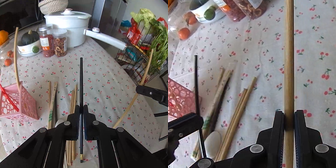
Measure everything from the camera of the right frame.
the depth at the white spoon near (x=212, y=141)? (in millimeters)
292 millimeters

What is the depth value of the spot at pixel (x=224, y=65)? (in millimeters)
371 millimeters

Estimate depth: the spot at pixel (x=180, y=94). (in millimeters)
324 millimeters

How far away from the viewer does the spot at pixel (x=263, y=80) sit? (in millimeters)
291 millimeters

